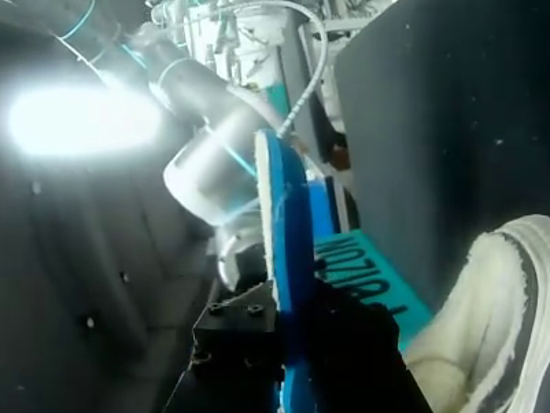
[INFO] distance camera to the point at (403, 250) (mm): 405
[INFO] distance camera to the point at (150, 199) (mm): 4510
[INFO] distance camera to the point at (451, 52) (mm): 177
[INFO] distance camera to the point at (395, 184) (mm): 389
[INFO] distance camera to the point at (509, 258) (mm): 113
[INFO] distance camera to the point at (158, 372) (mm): 2873
